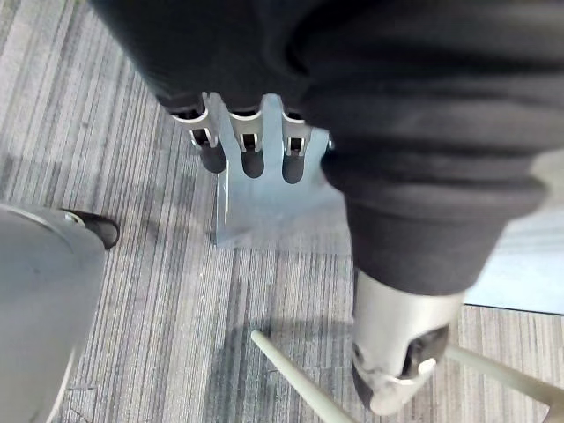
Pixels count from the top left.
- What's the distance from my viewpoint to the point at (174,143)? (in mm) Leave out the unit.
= 585
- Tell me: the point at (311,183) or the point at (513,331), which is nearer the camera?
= point at (311,183)
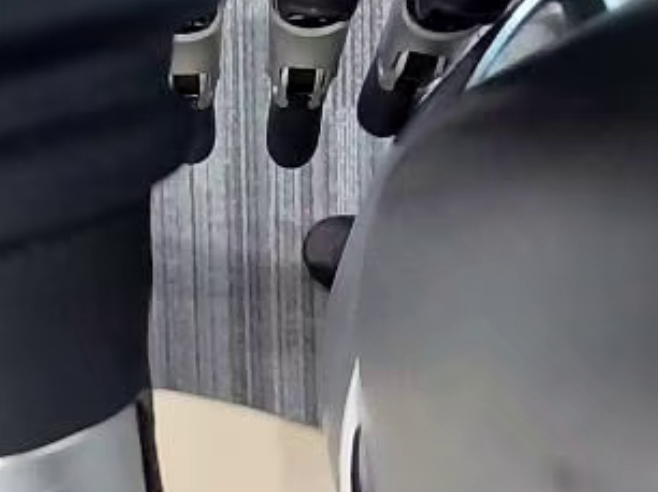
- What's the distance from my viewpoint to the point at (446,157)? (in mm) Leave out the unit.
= 150
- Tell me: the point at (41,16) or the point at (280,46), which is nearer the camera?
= point at (41,16)
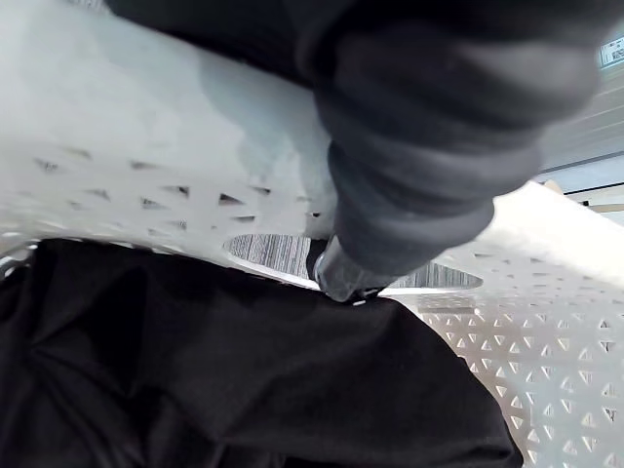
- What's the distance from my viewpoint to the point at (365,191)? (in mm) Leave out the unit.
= 61
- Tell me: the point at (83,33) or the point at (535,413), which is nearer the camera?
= point at (83,33)
